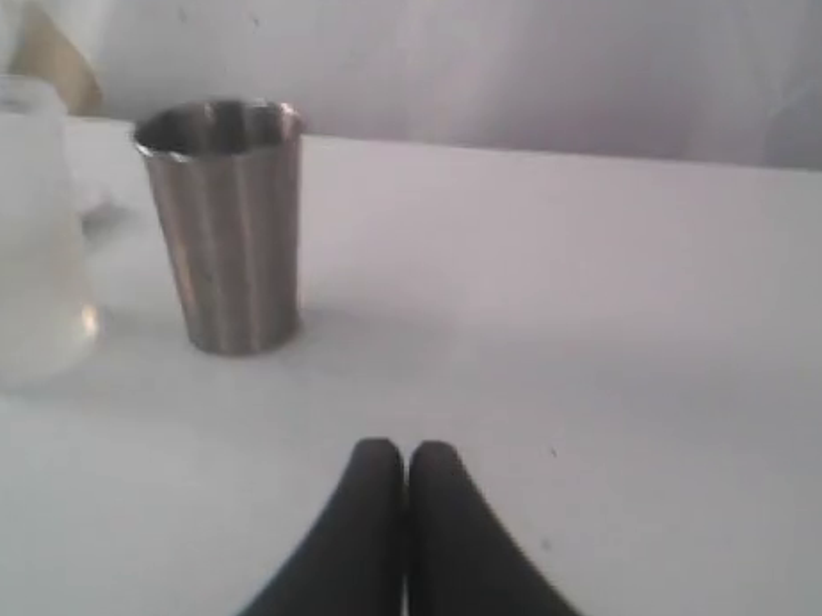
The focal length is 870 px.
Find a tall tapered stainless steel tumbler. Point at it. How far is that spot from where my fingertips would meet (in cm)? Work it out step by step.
Where the fingertips would meet: at (405, 540), depth ≈ 12.0 cm
Tall tapered stainless steel tumbler: at (242, 155), depth ≈ 39.4 cm
Ahead = object depth − fingertip depth = 39.4 − 12.0 = 27.4 cm
Right of the fingertips ≈ -6.9 cm
Down from the fingertips ≈ -9.6 cm
Distance = √(ahead² + right² + down²) = √(27.4² + (-6.9)² + (-9.6)²) = 29.8 cm
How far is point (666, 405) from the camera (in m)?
0.429
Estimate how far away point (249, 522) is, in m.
0.364
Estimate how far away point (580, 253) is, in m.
0.580
